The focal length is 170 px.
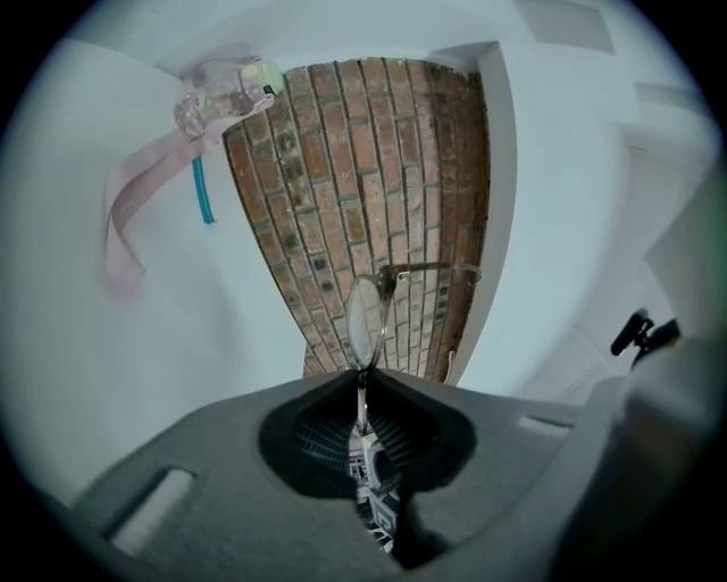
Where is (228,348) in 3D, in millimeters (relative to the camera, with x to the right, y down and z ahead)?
(-252, 111, 258)

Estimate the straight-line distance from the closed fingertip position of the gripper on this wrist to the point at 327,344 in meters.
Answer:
0.62

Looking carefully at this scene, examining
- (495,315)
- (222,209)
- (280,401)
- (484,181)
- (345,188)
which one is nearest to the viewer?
(280,401)

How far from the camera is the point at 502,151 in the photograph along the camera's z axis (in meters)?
0.30

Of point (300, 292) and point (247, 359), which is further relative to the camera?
point (300, 292)

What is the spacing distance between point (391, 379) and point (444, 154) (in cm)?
55.5

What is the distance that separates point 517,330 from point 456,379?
1.560ft

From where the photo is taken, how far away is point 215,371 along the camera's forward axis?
8.40 inches

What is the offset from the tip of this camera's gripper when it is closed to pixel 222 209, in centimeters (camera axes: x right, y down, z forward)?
(-30.9, -21.9, 17.0)

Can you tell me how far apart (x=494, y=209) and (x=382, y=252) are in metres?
0.37

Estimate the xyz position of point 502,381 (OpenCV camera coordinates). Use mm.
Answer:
(1086, 739, 1049)

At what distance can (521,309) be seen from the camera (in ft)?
1.87

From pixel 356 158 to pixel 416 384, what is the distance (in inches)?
18.25

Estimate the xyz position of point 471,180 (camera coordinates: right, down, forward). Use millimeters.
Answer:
(327, -334, 427)

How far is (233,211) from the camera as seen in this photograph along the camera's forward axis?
31.8cm

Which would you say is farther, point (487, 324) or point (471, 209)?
point (487, 324)

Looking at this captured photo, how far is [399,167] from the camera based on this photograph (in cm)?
38.7

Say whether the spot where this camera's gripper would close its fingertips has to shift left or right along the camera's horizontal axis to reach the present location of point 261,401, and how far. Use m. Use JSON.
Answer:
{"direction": "left", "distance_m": 0.052}

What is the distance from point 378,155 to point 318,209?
0.674 feet

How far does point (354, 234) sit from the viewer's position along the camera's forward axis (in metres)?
0.46

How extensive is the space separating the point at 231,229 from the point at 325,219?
0.23 meters

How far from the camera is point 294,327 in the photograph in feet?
1.83

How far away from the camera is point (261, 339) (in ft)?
1.20

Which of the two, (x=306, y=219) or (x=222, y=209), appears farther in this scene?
(x=306, y=219)

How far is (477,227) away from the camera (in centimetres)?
51.5

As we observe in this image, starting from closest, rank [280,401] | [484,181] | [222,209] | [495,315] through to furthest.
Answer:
[280,401]
[222,209]
[484,181]
[495,315]

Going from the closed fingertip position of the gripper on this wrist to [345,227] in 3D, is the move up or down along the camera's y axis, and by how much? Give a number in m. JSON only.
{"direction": "up", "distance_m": 0.216}
